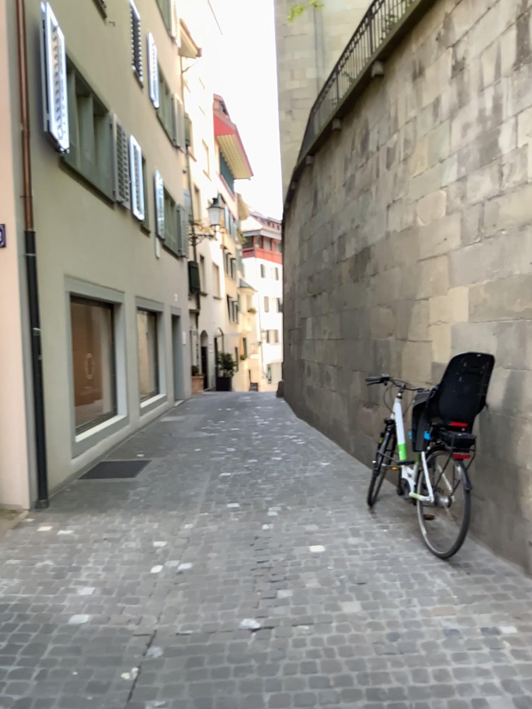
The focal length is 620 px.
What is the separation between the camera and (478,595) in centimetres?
338

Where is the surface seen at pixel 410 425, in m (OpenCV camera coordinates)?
(1.08, 0.52, 4.58)

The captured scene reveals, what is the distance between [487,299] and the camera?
159 inches

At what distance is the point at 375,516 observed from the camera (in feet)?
15.8

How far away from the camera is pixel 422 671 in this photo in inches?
108

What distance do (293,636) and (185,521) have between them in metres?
2.04

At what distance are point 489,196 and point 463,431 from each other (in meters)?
1.53

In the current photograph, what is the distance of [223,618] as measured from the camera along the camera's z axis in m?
3.34

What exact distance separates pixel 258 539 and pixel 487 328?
2.19 meters

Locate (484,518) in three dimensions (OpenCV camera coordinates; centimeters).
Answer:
(145, 110, 412)

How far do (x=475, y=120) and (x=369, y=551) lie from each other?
9.89ft

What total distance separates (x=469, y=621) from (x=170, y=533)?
237 centimetres

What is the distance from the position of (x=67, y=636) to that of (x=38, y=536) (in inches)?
61.4

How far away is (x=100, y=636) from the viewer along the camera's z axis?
321 centimetres

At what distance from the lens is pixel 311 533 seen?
4542 millimetres

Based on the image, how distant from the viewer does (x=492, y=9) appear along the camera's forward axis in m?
3.99

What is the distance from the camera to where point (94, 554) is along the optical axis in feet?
14.1

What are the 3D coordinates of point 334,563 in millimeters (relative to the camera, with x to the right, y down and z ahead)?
(441, 1339, 3971)
